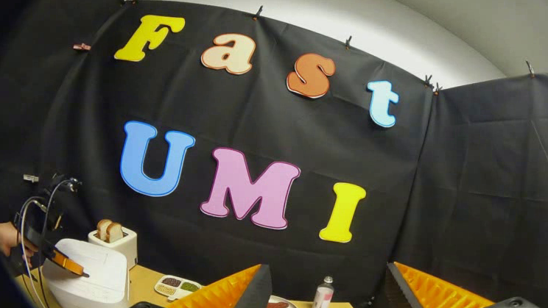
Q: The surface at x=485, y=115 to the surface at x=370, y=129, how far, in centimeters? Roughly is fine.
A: The distance is about 58 cm.
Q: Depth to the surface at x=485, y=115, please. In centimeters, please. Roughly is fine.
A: Estimated at 74 cm.
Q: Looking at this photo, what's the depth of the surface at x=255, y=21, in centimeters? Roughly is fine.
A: 100 cm.
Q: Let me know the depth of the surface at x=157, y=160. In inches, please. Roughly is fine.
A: That's 35 in.
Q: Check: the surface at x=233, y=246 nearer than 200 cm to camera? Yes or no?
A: Yes.
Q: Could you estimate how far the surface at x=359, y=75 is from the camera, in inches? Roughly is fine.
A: Close to 42 in.
